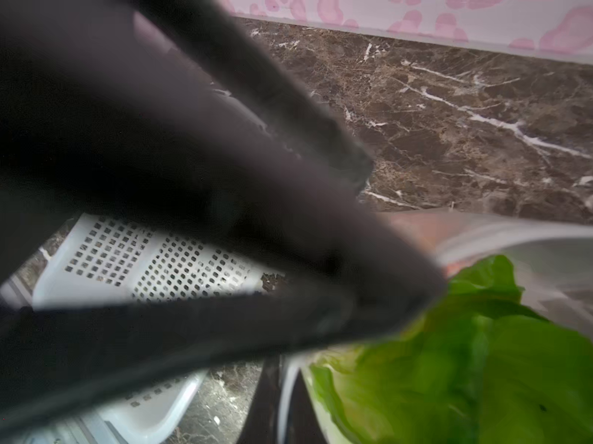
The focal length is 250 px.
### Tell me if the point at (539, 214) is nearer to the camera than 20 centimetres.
no

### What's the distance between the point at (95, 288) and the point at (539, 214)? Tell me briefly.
They're about 58.8 centimetres apart.

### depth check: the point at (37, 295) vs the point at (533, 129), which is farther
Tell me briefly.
It's the point at (533, 129).

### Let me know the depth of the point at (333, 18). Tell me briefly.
It's roughly 51.2 centimetres from the lens.

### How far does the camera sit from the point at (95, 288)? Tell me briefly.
That's 34.4 centimetres.

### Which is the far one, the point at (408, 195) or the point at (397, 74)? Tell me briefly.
The point at (397, 74), it's more distant.

